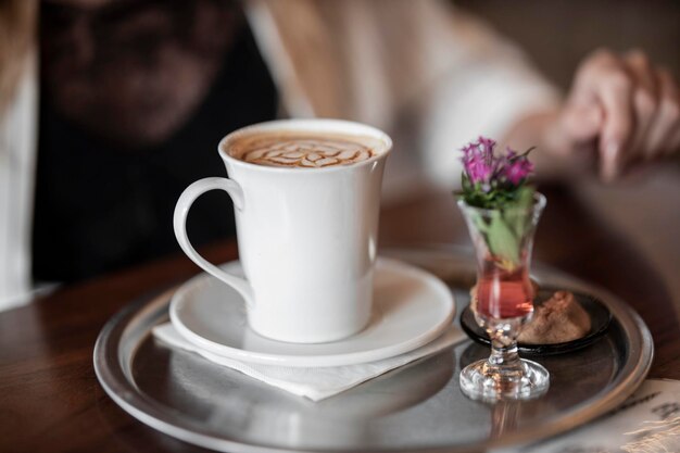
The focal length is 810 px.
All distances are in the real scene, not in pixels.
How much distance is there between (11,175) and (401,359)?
695 mm

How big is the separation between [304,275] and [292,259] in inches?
0.6

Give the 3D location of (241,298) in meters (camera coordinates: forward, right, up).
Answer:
(0.64, -0.08, -0.06)

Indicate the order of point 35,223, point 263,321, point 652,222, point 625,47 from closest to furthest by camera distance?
point 263,321, point 652,222, point 35,223, point 625,47

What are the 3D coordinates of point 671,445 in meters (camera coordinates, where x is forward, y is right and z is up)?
(0.46, 0.19, -0.12)

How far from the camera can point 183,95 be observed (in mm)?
1136

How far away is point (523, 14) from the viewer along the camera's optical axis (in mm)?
2598

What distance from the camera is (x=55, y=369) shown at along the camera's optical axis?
1.85 ft

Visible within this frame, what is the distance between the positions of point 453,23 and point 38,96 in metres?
0.78

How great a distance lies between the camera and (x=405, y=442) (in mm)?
451

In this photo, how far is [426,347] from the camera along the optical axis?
22.1 inches

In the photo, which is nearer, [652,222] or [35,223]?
[652,222]

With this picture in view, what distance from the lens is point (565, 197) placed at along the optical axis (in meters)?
0.97

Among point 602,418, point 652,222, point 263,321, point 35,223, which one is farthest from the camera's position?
point 35,223

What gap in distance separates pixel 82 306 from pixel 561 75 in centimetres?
222

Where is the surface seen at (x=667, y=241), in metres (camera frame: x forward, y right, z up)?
(0.82, 0.33, -0.02)

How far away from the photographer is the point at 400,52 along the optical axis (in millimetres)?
1459

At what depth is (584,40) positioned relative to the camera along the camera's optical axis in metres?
2.63

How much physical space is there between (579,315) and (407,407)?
157 mm

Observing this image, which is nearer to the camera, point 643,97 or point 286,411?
point 286,411

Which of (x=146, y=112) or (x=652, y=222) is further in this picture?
(x=146, y=112)

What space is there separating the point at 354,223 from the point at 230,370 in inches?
5.1

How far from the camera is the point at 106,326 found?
613 millimetres
